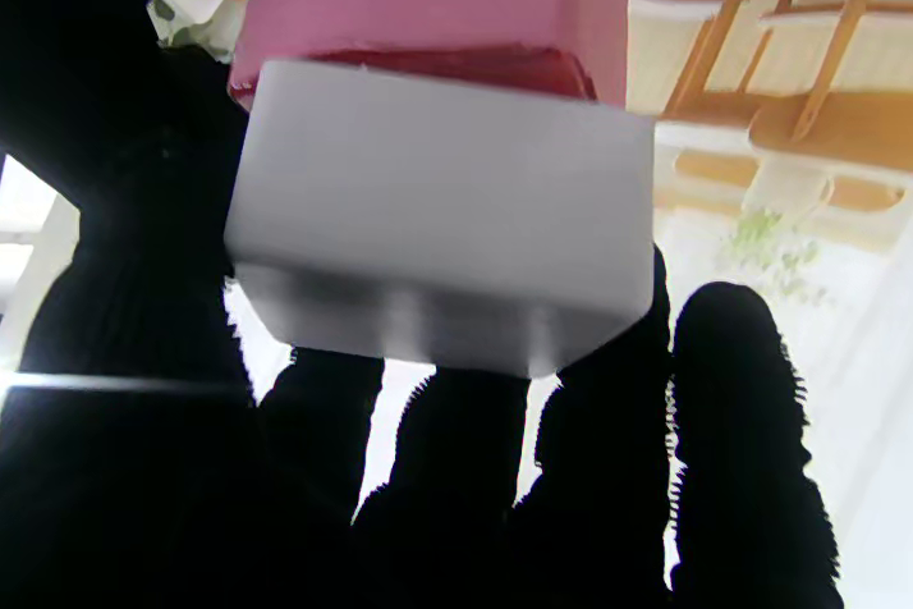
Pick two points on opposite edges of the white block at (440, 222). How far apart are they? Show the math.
Actual size ≈ 5.4 cm
Endpoints: (234, 194), (652, 252)
Size in pixels = √((652 − 234)² + (252 − 194)²) = 422 px
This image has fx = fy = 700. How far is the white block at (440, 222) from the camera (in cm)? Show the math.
Depth = focal length × actual size ÷ size in pixels = 700 × 5.4 ÷ 422 = 9.0 cm
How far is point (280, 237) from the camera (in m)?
0.089
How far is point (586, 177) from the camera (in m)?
0.092
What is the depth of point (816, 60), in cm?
47.0
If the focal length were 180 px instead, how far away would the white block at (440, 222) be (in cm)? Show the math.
Depth = focal length × actual size ÷ size in pixels = 180 × 5.4 ÷ 422 = 2.3 cm
